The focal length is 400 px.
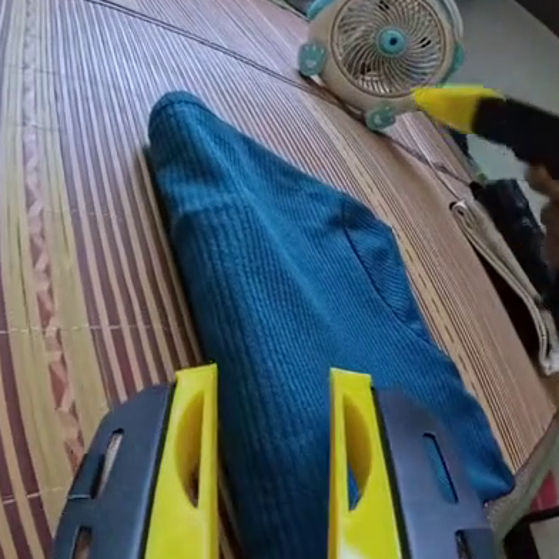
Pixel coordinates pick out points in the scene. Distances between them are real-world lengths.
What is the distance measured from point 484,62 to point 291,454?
2340 millimetres

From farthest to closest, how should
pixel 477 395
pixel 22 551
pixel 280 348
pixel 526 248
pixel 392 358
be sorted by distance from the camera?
1. pixel 526 248
2. pixel 477 395
3. pixel 392 358
4. pixel 280 348
5. pixel 22 551

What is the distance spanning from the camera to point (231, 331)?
249 millimetres

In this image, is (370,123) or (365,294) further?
(370,123)

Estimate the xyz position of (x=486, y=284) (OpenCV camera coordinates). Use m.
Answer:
(0.516, -0.007, 0.930)

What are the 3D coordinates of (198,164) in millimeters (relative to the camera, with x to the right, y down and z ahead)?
(-66, -98, 331)

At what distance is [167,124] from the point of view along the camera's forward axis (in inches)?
13.78

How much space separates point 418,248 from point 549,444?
528 millimetres

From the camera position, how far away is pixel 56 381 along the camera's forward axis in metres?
0.207

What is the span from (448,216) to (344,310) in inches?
30.88

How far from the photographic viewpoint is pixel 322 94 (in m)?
0.951

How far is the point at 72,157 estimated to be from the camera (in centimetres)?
31.2

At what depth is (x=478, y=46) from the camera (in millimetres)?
1858

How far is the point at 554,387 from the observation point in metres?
0.969

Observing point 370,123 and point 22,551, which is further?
point 370,123

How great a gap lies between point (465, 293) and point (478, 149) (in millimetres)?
1512

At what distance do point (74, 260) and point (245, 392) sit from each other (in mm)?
153

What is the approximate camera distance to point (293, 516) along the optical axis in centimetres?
20.1

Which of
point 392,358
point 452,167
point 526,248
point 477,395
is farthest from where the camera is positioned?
point 452,167

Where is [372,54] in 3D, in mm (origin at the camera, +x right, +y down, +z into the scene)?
(231, -573, 934)

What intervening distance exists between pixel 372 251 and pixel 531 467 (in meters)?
0.485

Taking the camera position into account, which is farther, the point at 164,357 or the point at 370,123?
the point at 370,123

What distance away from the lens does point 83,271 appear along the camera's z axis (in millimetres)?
261
